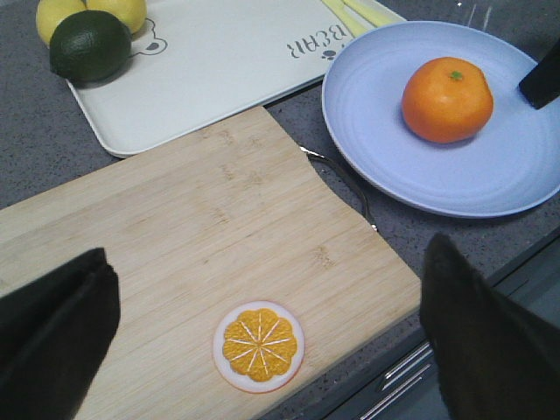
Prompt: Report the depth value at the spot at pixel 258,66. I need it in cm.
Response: About 49 cm

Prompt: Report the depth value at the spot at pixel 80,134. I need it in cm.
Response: About 43 cm

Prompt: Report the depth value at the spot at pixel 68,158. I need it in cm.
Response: About 41 cm

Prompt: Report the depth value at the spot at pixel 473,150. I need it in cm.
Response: About 40 cm

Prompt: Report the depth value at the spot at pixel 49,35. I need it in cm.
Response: About 47 cm

